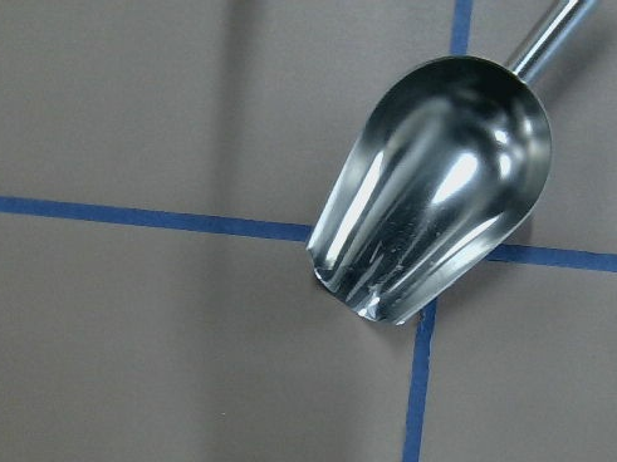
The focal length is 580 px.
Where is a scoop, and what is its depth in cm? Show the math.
Pixel: (445, 170)
Edges: (379, 103), (540, 193)
Size in pixels = √((540 - 379)² + (193 - 103)²) = 184 px
True size ≈ 9.5 cm
Depth = focal length × true size / size in pixels = 580 × 9.5 / 184 = 29.9 cm
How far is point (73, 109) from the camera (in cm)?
35.5
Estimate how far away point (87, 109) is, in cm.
35.4
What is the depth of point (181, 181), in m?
0.349
